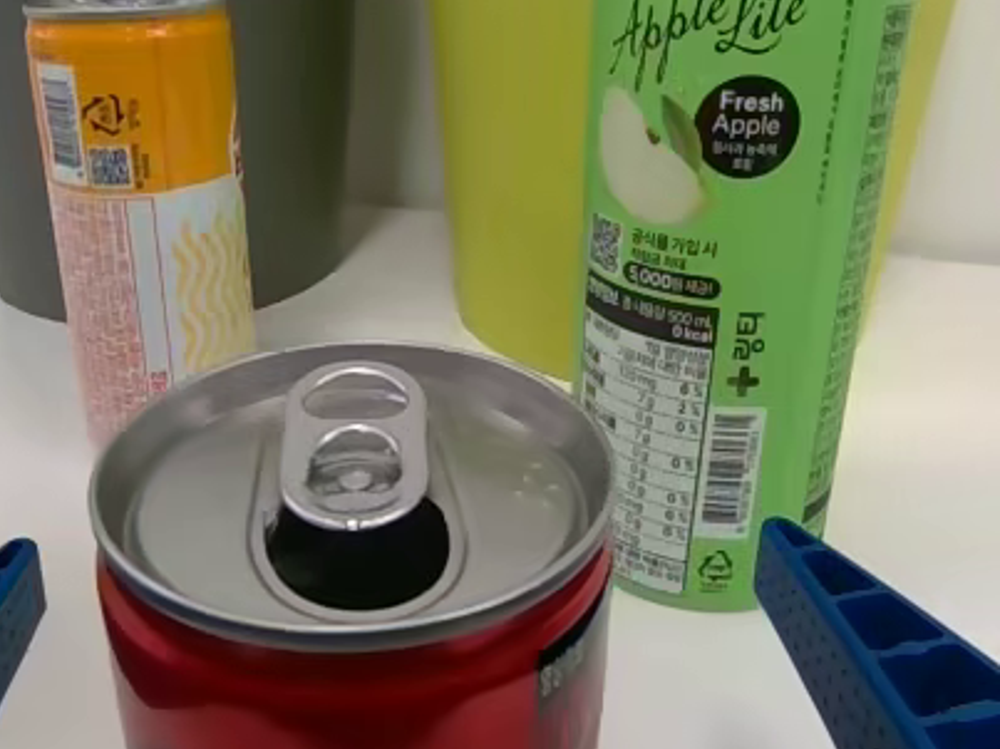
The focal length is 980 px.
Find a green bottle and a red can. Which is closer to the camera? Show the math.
Green bottle: pixel (753, 1), depth ≈ 17.6 cm
Red can: pixel (361, 665), depth ≈ 7.6 cm
Compare the depths: 7.6 < 17.6
Closer to the camera: red can
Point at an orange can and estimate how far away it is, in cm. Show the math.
Position in the image: (137, 127)
Endpoints: (54, 220), (240, 193)
Apparent span = √((240 − 54)² + (220 − 193)²) = 188 px
Actual span ≈ 4.9 cm
Distance from the camera = focal length × actual span ÷ apparent span = 980 × 4.9 ÷ 188 = 25.5 cm
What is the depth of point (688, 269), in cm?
19.7
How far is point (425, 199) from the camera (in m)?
0.516
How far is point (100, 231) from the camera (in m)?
0.251
